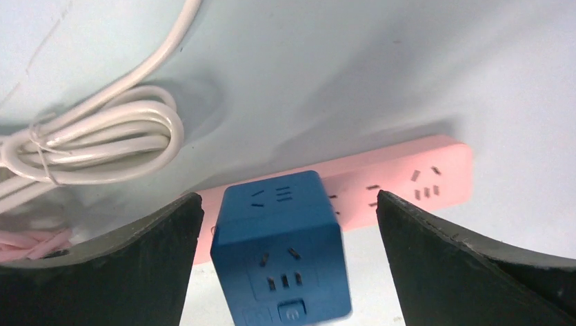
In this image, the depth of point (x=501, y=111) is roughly 20.2 cm.
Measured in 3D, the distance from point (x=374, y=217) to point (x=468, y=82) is 10.8 cm.
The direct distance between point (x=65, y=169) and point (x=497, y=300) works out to 20.6 cm.
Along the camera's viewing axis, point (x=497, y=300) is 6.3 cm out.
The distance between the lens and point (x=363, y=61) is 18.3 cm.
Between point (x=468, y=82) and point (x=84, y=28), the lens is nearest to point (x=84, y=28).
